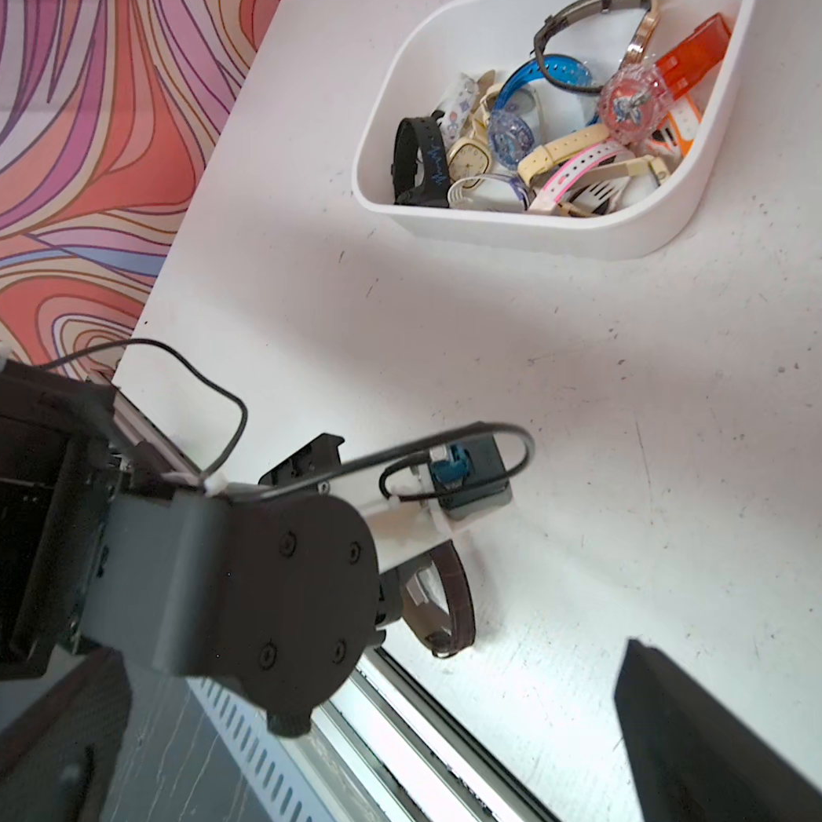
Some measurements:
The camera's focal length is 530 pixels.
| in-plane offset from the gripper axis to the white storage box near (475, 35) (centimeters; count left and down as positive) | -6.9, -12.6 |
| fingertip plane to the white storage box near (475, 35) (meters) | 0.418 |
